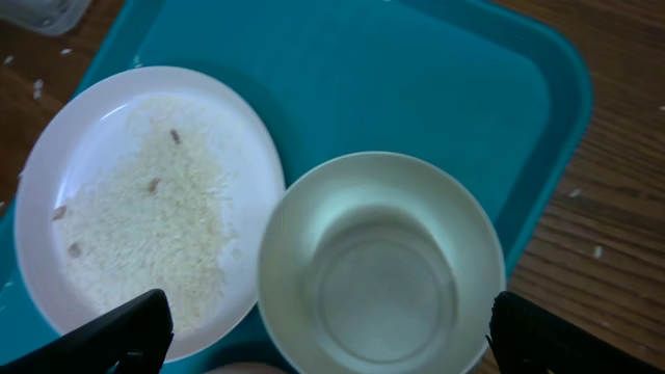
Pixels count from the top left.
Of the surface at 394,158 and the surface at 195,49, nearest the camera position is the surface at 394,158.
The distance from the surface at 547,246 to the surface at 213,87 is 227 millimeters.
From the viewpoint of this photo, the surface at 237,123 is 218 millimeters away.
